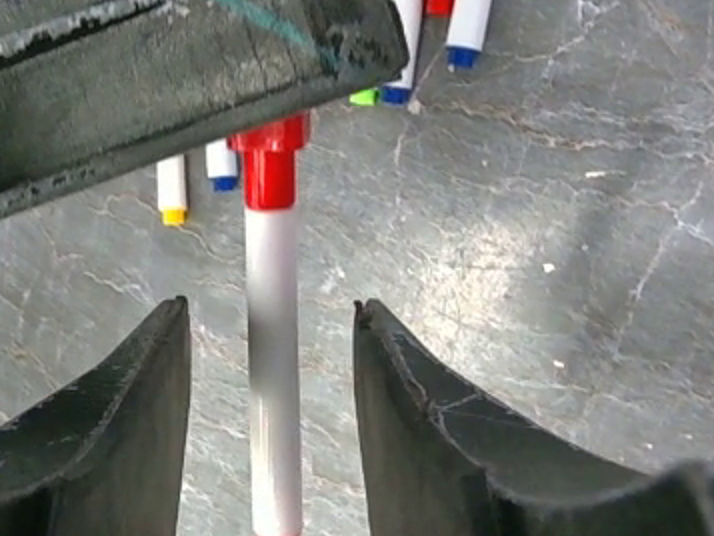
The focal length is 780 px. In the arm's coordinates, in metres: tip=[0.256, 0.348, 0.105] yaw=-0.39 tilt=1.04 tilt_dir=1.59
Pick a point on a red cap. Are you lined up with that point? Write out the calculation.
Red cap: at (269, 165)
Going straight down, the gripper lands at: (451, 301)
Offset right in the image ≈ 0.011 m (measured parallel to the ground, though from here the point appears left of the landing spot)
Offset up in the image ≈ 0.028 m
Image right, in the arm's axes = (cos(yaw), sin(yaw)) = (cos(-0.39), sin(-0.39)) = (0.925, -0.380)
Image up, in the arm's axes = (-sin(yaw), cos(yaw)) = (0.380, 0.925)
Move = offset right · image right + offset up · image up = 0.011 · (0.925, -0.380) + 0.028 · (0.380, 0.925) = (0.021, 0.022) m
Target = tip + move = (0.256, 0.348) + (0.021, 0.022) = (0.277, 0.370) m
Distance to move = √(0.021² + 0.022²) = 0.030 m
Lined up (within 0.02 m)? 0.030 ≥ 0.02, so no
